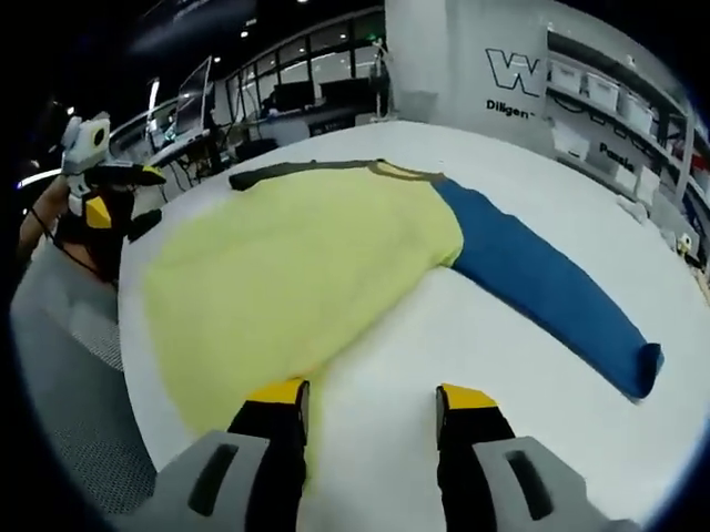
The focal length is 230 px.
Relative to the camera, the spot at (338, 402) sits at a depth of 5 inches.
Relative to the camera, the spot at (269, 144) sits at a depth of 84 inches.
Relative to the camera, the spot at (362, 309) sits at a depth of 7 inches.
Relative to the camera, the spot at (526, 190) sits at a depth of 13 inches.
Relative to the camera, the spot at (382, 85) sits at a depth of 73 inches.
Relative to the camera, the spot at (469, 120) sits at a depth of 76 inches.
